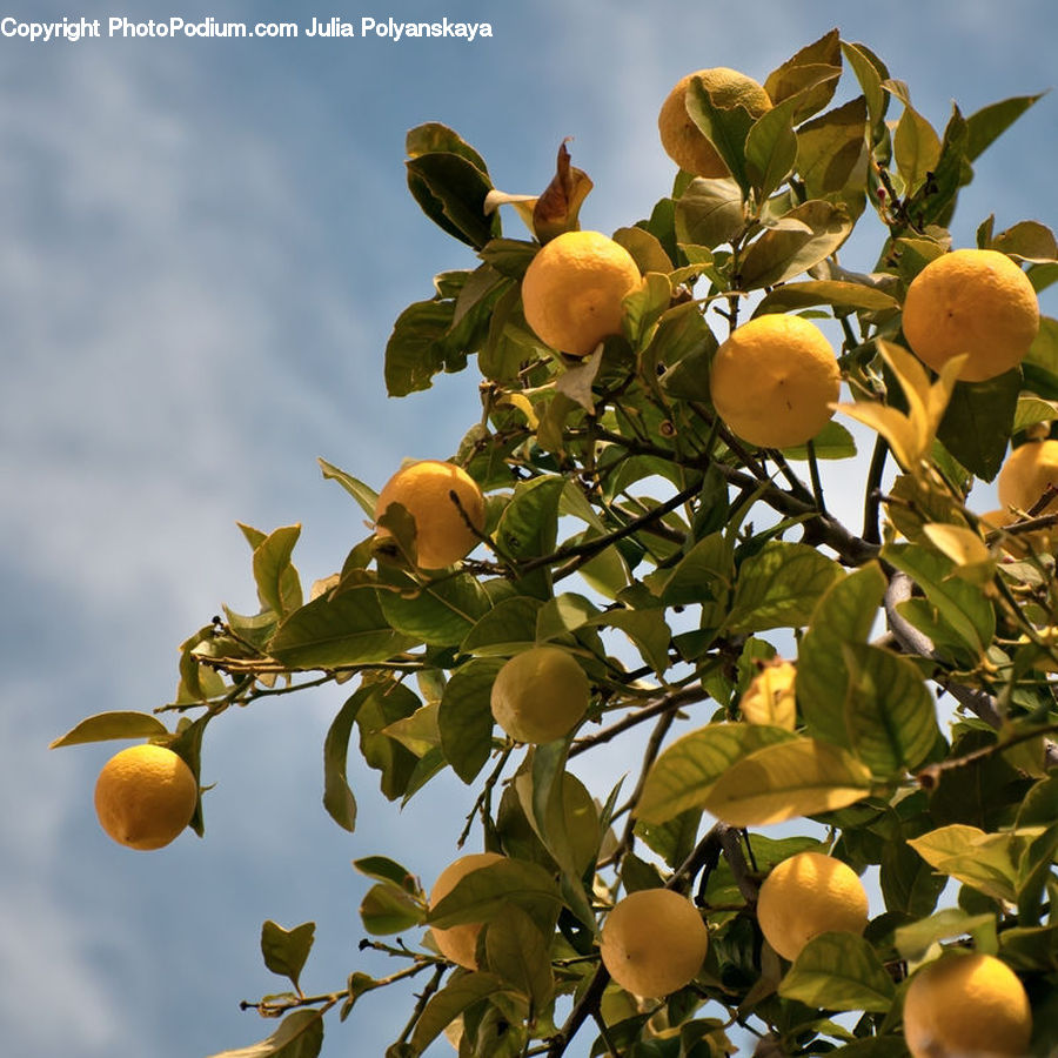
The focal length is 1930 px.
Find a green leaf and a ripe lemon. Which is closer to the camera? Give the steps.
Green leaf: pixel (788, 783), depth ~ 79.0 cm
Ripe lemon: pixel (971, 313), depth ~ 99.9 cm
Comparison: 79.0 < 99.9
Closer: green leaf
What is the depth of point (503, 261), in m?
1.060
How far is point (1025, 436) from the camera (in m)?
1.246
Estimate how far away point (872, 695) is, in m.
0.802
